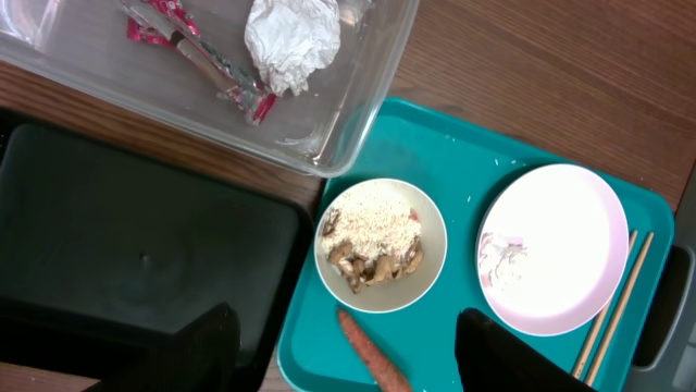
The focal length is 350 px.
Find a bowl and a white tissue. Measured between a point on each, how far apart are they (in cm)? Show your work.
Bowl: pixel (389, 295), depth ≈ 32.9 cm
White tissue: pixel (294, 26), depth ≈ 28.0 cm
Gap across the image ≈ 24.1 cm
Depth gap = 32.9 - 28.0 = 4.9 cm
Straight-line distance = sqrt(gap across the image^2 + depth gap^2) = sqrt(24.1^2 + 4.9^2) = 24.6 cm
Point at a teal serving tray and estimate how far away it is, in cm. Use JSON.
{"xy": [426, 148], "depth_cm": 35.5}
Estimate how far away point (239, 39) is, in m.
0.309
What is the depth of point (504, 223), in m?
0.374
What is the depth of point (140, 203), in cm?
30.8
